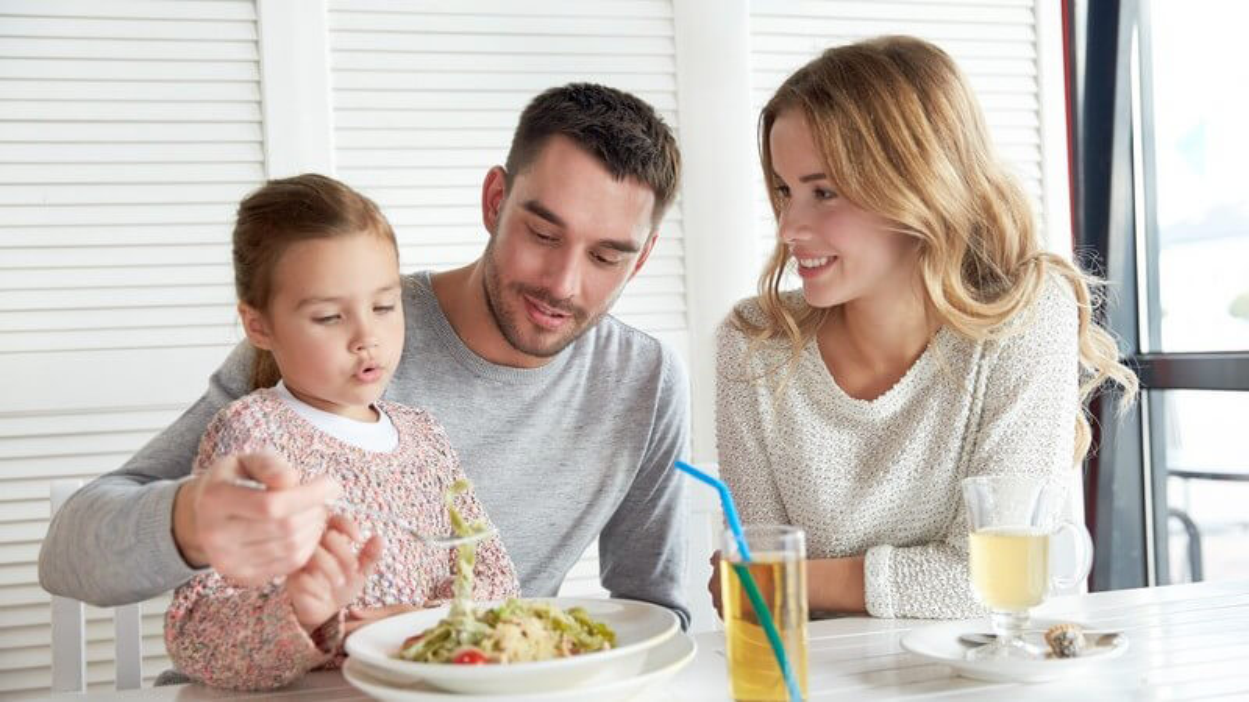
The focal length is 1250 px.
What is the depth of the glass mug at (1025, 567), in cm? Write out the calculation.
Endpoints: (1023, 476), (1023, 659)
Real size ≈ 18.6 cm
Size in pixels = 659 − 476 = 183 px
Depth = focal length × real size / size in pixels = 1250 × 18.6 / 183 = 127.0 cm
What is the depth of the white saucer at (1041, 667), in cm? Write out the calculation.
Endpoints: (900, 646), (1128, 646)
Real size ≈ 21.7 cm
Size in pixels = 1128 − 900 = 228 px
Depth = focal length × real size / size in pixels = 1250 × 21.7 / 228 = 119.0 cm
